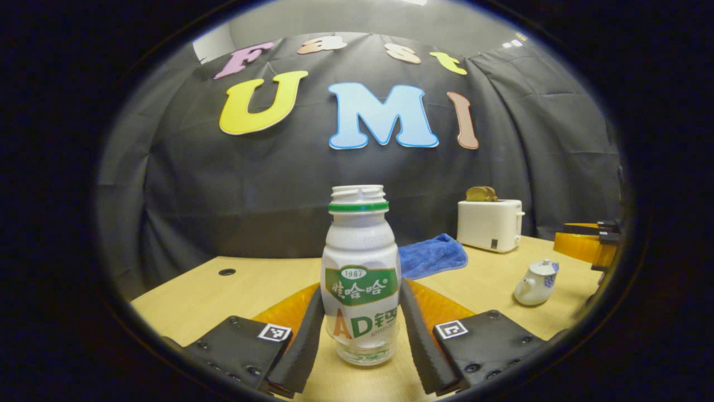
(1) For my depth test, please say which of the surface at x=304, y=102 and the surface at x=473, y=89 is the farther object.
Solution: surface at x=473, y=89
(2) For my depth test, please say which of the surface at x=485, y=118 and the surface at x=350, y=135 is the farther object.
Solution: surface at x=485, y=118
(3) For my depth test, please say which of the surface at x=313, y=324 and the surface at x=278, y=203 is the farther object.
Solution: surface at x=278, y=203
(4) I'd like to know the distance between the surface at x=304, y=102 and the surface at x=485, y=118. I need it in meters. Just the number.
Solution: 0.828
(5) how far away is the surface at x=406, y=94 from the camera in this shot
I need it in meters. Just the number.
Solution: 0.548
